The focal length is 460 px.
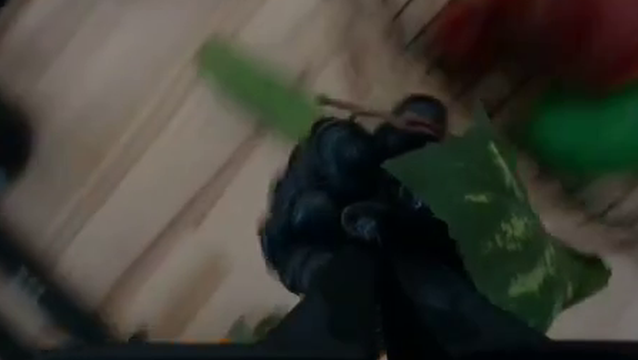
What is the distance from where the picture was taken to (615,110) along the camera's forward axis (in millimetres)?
250

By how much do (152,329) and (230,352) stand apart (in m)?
0.36

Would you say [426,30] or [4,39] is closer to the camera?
[426,30]

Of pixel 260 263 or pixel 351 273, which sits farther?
pixel 260 263

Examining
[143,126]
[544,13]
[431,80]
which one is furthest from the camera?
[143,126]

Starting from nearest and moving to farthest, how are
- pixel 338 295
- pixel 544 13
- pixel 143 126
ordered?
1. pixel 338 295
2. pixel 544 13
3. pixel 143 126

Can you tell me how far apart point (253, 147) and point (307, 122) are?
2.31 inches

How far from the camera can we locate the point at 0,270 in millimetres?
365

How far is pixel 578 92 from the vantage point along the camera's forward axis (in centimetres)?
25.9

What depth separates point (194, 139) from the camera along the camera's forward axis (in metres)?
0.36

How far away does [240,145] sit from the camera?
0.36 metres

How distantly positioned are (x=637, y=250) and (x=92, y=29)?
1.467 ft

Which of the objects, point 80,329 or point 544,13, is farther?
point 80,329

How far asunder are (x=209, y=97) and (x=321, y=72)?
0.09 metres

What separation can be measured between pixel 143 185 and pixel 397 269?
324 mm

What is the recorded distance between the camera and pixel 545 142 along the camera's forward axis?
0.872ft

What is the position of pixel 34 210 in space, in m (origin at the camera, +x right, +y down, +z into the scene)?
(-0.230, 0.025, 0.381)

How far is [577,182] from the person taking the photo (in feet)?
1.02

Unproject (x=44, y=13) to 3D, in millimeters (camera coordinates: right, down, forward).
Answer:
(-226, -137, 386)

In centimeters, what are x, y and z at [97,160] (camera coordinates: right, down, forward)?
(-17.7, -1.5, 37.5)

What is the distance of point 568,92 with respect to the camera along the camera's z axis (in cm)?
26.3

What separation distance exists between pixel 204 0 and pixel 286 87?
11.1cm

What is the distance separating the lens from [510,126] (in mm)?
321
